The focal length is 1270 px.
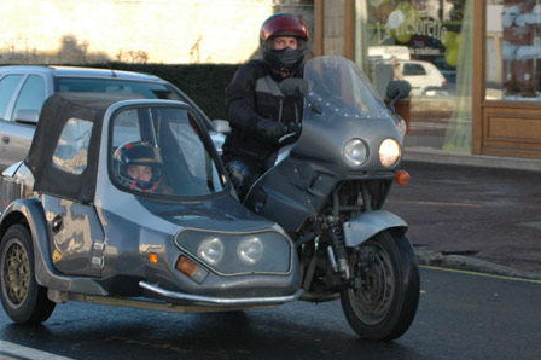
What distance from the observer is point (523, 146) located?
21.0 metres

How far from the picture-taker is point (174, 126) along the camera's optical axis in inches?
329

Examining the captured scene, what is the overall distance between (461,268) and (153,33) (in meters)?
21.7

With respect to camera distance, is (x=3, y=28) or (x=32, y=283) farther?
(x=3, y=28)

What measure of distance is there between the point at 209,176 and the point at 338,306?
6.30ft

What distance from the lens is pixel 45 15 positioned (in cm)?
3086

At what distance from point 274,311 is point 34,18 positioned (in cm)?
2250

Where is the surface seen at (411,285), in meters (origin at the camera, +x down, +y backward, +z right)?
(0.66, -7.95, 0.88)

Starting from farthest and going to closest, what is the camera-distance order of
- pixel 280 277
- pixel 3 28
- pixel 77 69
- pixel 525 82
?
pixel 3 28, pixel 525 82, pixel 77 69, pixel 280 277

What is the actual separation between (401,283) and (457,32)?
1497 cm

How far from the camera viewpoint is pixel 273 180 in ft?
27.7

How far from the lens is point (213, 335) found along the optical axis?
28.1ft

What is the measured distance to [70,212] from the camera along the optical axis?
8.26m

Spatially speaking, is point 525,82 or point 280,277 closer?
point 280,277

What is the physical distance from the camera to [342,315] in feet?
30.5

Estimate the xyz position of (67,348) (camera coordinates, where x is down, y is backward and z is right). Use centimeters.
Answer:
(106, -807, -128)

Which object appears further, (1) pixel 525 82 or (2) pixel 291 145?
(1) pixel 525 82

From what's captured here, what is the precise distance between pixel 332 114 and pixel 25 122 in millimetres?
5876

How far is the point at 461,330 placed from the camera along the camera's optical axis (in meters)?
8.73

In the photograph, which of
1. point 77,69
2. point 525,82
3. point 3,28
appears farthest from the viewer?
point 3,28

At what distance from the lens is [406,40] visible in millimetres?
23263

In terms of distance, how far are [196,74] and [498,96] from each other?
8.85 m

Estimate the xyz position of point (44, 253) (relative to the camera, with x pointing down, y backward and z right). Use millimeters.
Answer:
(472, -8303, -1462)
